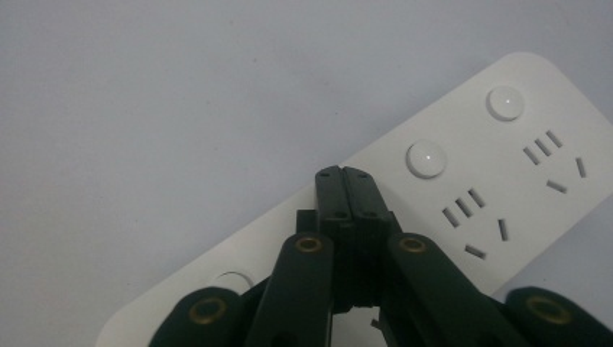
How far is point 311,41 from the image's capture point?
6.45 inches

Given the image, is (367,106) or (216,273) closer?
(216,273)

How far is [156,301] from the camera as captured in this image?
9.9 centimetres

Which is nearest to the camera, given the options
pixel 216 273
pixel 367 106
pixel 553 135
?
pixel 216 273

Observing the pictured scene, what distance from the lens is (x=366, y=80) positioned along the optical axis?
0.524ft

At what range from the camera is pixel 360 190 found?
81 mm

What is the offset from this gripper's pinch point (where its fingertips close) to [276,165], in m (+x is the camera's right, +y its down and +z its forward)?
(-0.022, -0.010, 0.033)

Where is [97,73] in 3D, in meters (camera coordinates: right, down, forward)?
(-0.102, -0.049, 0.152)

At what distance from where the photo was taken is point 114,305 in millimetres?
127

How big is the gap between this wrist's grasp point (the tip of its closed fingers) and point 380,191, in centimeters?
1.8

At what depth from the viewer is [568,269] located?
0.141m

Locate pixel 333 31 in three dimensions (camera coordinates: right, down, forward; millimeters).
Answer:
(14, -75, 166)

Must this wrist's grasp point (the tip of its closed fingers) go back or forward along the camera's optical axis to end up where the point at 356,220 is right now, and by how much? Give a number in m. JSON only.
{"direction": "back", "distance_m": 0.043}

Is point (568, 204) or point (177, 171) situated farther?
point (177, 171)

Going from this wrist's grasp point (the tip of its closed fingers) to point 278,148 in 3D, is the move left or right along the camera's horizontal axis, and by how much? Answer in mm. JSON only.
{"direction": "left", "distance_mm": 22}

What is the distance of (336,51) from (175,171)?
100 mm

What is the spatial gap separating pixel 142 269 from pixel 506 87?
0.167 m

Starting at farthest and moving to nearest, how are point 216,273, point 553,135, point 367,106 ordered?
point 367,106 > point 553,135 > point 216,273

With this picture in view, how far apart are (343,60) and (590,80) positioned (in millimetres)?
134

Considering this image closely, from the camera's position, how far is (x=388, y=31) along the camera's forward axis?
0.168 m

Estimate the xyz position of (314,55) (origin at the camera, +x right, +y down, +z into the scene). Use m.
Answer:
(0.004, -0.060, 0.162)

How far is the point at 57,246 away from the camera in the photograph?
131 mm

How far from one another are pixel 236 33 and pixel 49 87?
93mm

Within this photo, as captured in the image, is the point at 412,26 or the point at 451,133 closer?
the point at 451,133

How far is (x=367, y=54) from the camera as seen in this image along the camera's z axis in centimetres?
16.4

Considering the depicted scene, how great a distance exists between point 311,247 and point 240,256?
4.4cm
